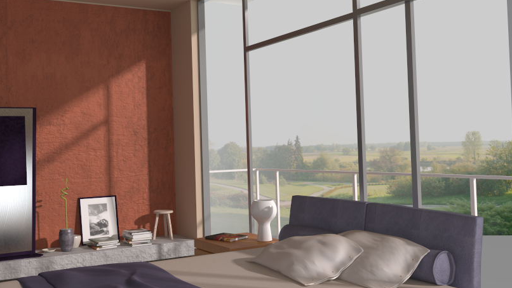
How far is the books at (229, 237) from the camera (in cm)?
491.7
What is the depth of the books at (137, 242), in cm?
658.4
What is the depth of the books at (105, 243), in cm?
640.8
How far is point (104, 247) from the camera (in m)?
6.39
